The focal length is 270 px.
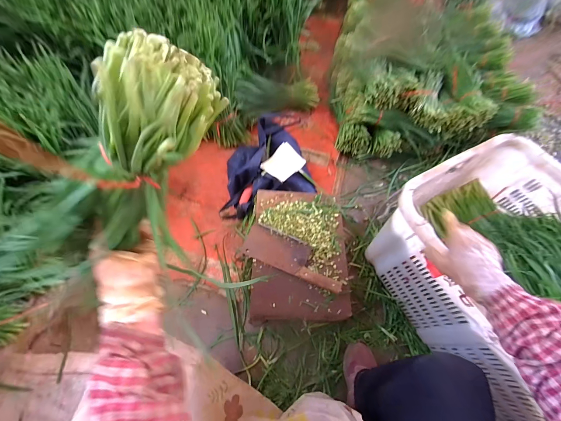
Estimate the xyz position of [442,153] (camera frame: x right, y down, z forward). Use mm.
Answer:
(667, -236, 1090)

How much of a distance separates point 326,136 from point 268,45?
440 millimetres

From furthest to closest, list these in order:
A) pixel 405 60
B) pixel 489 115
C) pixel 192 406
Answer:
pixel 405 60, pixel 489 115, pixel 192 406

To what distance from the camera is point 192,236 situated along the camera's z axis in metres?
0.884

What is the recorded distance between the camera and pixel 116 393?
274 millimetres

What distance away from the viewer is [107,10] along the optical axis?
782 mm

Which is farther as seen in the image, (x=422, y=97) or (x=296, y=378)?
(x=422, y=97)

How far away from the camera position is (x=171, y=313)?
2.495ft

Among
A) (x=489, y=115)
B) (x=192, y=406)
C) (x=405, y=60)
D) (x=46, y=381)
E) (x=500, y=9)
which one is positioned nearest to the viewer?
(x=192, y=406)

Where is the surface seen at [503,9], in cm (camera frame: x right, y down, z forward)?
(125.5, -113.2, 149.3)

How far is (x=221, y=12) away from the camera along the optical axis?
0.896 metres

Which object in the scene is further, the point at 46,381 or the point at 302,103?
the point at 302,103

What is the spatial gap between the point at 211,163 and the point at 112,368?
2.781 ft

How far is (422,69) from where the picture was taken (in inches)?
41.53

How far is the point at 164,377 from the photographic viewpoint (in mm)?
292

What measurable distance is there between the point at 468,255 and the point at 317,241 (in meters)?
0.396

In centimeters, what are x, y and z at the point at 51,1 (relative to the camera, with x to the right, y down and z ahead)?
(-67.8, -61.8, 78.5)

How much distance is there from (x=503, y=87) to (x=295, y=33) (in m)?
0.821

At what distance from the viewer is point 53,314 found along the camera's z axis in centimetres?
76.1

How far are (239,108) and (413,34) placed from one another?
0.848 m

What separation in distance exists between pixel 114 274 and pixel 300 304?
477 millimetres

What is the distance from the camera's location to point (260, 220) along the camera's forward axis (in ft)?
2.576

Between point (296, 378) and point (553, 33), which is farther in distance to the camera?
point (553, 33)
